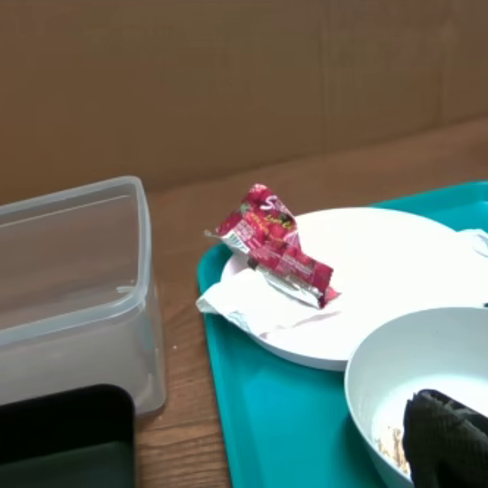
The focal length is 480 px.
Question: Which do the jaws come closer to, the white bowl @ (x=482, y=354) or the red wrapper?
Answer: white bowl

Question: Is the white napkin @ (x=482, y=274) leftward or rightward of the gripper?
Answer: right

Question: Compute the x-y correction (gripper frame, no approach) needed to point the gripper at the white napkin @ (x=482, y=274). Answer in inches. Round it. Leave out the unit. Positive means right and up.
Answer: 8, -3

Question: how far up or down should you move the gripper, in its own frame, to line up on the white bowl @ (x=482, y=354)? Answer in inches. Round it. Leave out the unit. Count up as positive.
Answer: -4

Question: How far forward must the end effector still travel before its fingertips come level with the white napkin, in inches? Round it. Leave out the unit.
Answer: 8

